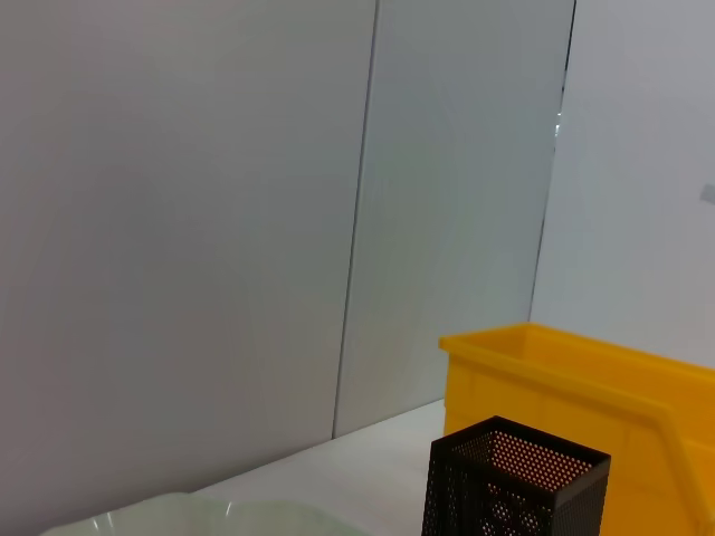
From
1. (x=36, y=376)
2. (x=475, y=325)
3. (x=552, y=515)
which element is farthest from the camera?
(x=475, y=325)

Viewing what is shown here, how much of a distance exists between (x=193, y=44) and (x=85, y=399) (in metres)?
0.240

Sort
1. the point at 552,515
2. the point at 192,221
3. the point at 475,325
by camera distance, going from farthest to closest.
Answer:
the point at 475,325 → the point at 192,221 → the point at 552,515

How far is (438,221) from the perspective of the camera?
70.9cm

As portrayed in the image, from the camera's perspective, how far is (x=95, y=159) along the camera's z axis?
1.352ft

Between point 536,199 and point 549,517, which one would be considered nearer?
point 549,517

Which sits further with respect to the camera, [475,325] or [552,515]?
[475,325]

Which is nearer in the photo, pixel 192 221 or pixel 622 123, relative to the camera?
pixel 192 221

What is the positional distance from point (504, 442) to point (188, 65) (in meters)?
0.313

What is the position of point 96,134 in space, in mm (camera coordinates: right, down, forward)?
(-151, -82, 409)

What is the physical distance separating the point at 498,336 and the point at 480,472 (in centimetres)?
27.3

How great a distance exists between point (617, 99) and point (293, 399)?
563 mm

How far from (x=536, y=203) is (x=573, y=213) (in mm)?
51

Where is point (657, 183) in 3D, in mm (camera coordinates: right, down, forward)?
(371, -106, 829)

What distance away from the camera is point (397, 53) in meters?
0.611

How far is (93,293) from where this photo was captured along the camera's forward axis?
16.79 inches

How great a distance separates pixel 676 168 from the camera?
0.817m

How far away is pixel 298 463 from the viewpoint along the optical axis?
1.884ft

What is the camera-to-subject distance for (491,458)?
0.418 m

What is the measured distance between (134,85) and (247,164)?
0.103 metres

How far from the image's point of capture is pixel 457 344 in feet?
1.789

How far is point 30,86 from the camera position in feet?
1.234

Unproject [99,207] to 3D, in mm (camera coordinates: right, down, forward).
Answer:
(-153, -39, 419)
